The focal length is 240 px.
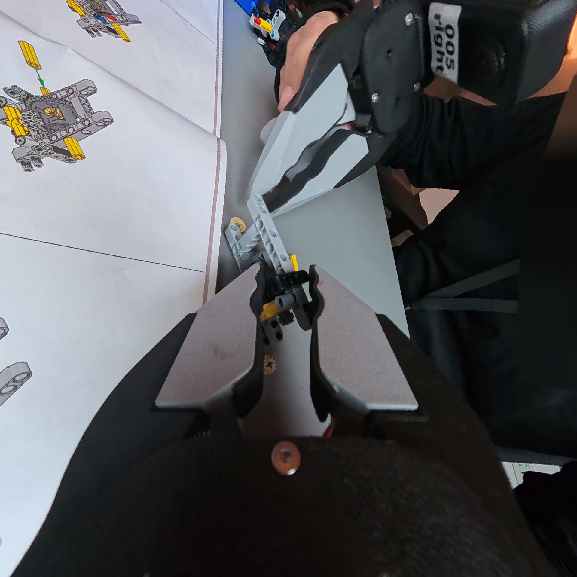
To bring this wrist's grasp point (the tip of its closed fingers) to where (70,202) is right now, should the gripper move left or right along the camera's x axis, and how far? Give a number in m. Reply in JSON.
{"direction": "left", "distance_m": 0.104}

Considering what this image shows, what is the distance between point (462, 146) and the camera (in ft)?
1.22

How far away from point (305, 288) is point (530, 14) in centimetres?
18.0

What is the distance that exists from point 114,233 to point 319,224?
186mm

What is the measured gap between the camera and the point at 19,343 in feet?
0.30

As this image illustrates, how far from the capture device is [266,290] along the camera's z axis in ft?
0.44

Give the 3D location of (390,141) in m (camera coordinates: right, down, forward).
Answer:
(0.085, -0.123, 0.202)

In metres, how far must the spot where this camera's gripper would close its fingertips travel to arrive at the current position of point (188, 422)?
0.11

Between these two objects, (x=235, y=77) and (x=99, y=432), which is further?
(x=235, y=77)

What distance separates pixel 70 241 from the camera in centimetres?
11.2

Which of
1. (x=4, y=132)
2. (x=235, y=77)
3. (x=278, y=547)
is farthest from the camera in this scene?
(x=235, y=77)

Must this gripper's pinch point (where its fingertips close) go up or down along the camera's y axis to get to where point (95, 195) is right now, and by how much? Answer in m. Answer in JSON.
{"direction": "up", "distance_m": 0.032}

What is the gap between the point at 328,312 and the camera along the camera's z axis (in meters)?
0.10

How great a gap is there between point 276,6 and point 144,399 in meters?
0.43

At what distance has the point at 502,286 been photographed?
0.996 feet

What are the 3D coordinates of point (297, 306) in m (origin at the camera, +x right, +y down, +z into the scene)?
(0.005, 0.010, 0.132)

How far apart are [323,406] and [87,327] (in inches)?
4.18

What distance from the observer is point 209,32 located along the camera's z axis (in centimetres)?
23.6

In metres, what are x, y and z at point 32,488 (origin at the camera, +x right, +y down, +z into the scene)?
(-0.089, 0.069, 0.084)

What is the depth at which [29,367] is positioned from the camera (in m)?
0.09

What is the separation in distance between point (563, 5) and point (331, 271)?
0.626 ft

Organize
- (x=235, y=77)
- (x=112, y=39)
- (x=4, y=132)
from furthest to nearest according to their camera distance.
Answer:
(x=235, y=77), (x=112, y=39), (x=4, y=132)

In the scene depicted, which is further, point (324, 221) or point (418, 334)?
point (418, 334)

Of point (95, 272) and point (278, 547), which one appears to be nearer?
point (278, 547)

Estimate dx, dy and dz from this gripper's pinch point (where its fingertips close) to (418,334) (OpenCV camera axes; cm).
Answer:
(19.0, 8.2, 20.0)

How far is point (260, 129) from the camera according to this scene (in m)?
0.24

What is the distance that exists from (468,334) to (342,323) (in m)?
0.33
